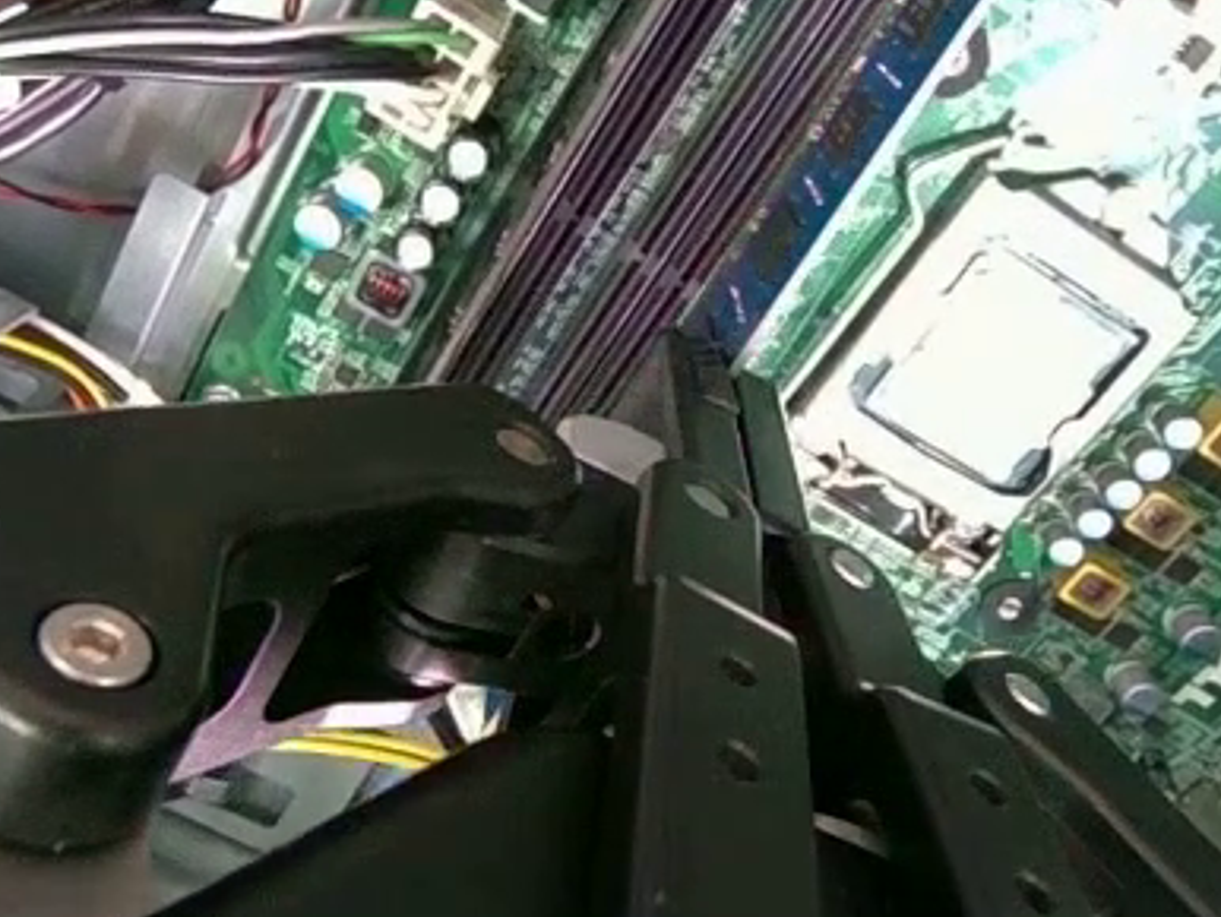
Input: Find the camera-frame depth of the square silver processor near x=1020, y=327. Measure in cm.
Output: 21.0 cm.
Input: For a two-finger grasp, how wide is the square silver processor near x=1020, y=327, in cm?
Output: 5.5 cm.
